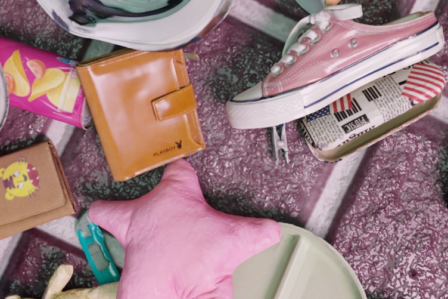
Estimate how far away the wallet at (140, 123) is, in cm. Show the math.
Edge pixels: (122, 49), (160, 166)
Actual span ~ 12.8 cm
Span in the image = sqrt((160 - 122)**2 + (166 - 49)**2) = 123 px
Focal length ~ 550 px
Distance from the camera = focal length * actual span / span in the image = 550 * 12.8 / 123 = 57.2 cm
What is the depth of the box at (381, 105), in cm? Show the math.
Edge pixels: (307, 145), (444, 76)
Actual span ~ 16.5 cm
Span in the image = sqrt((444 - 307)**2 + (145 - 76)**2) = 153 px
Distance from the camera = focal length * actual span / span in the image = 550 * 16.5 / 153 = 59.3 cm
